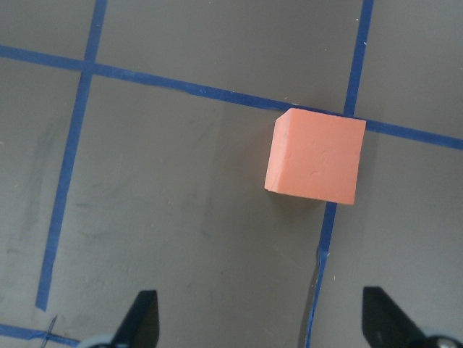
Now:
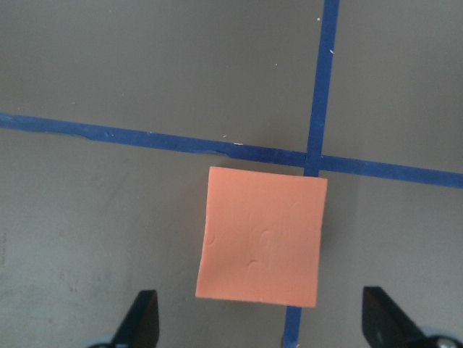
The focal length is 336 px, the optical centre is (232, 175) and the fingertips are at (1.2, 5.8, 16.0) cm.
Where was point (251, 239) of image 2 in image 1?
[314, 157]
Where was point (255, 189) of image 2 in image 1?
[319, 124]
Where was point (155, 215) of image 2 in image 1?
[232, 152]
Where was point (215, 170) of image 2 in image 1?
[293, 109]
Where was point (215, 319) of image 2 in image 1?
[270, 230]
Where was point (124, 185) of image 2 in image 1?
[211, 128]
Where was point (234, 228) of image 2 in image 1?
[304, 149]
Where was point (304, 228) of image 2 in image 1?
[349, 152]
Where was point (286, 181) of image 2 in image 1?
[339, 121]
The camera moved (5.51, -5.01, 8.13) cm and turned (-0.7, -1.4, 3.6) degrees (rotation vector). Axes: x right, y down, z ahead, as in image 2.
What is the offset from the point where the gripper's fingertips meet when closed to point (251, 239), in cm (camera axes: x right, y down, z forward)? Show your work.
Same point in image 1: (314, 157)
Lens distortion: small
Corrected for the turn = (314, 157) rotated by (0.7, 1.4, -3.6) degrees = (321, 147)
Parallax in y = 147 - 239 = -92 px
Pixels from centre = 147 - 175 = -28 px
Depth = (focal length * move down - pixels from centre * move ahead) / parallax = (336 * (-5.01) - (-28) * 8.13) / (-92) = (-1683.36 - (-227.64)) / (-92) = -1455.72 / (-92) = 15.8 cm
Right of the camera = (x - centre x) * depth / focal length = (251 - 232) * 15.8 / 336 = 0.9 cm
Down from the camera = (y - centre y) * depth / focal length = (239 - 175) * 15.8 / 336 = 3.0 cm
From the fingertips = (right, down, depth) - fingertips = (0.9, 3.0, 15.8) - (1.2, 5.8, 16.0) = (-0.3, -2.8, -0.2) cm
Between the fingers? no
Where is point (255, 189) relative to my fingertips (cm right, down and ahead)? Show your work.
Same point in image 1: (319, 124)
Lens distortion: small
Corrected for the turn = (319, 124) rotated by (0.7, 1.4, -3.6) degrees = (324, 114)
Parallax in y = 114 - 189 = -75 px
Pixels from centre = 114 - 175 = -61 px
Depth = (focal length * move down - pixels from centre * move ahead) / parallax = (336 * (-5.01) - (-61) * 8.13) / (-75) = (-1683.36 - (-495.93)) / (-75) = -1187.43 / (-75) = 15.8 cm
Right of the camera = (x - centre x) * depth / focal length = (255 - 232) * 15.8 / 336 = 1.1 cm
Down from the camera = (y - centre y) * depth / focal length = (189 - 175) * 15.8 / 336 = 0.7 cm
From the fingertips = (right, down, depth) - fingertips = (1.1, 0.7, 15.8) - (1.2, 5.8, 16.0) = (-0.1, -5.1, -0.2) cm
Between the fingers? no
